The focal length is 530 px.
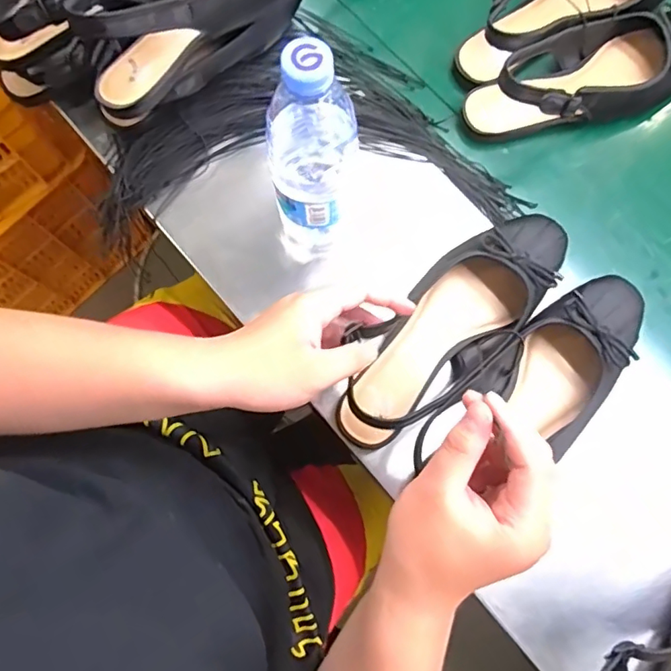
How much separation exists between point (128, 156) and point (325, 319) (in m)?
0.28

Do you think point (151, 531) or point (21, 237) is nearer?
point (151, 531)

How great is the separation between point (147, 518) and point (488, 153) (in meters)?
0.47

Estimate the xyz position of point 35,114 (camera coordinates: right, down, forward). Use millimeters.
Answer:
(-480, -354, 859)

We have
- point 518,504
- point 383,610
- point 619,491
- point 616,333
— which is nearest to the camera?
point 518,504

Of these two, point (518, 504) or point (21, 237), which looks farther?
point (21, 237)

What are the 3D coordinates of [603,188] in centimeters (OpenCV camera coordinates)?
(28.0, -15.3, 54.8)

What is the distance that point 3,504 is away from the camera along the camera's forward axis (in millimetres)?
287

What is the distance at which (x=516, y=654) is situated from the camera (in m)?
1.13

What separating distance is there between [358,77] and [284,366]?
1.110ft

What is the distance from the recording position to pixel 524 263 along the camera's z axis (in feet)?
1.47

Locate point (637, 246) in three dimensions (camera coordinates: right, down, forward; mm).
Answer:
(309, -91, 536)

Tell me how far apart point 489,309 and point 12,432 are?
0.40m

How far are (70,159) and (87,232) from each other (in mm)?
206

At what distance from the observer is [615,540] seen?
49.9 centimetres

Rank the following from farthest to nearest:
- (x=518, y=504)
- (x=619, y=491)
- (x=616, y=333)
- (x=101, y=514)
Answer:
(x=619, y=491), (x=616, y=333), (x=101, y=514), (x=518, y=504)

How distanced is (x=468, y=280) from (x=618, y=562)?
0.997 ft

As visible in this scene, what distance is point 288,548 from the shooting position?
0.51 m

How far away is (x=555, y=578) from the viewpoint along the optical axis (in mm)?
510

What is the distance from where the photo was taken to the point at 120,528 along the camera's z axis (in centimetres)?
35.1

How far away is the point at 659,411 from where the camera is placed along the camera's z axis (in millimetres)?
512

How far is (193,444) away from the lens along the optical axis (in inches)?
19.62

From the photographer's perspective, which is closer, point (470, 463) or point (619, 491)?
point (470, 463)
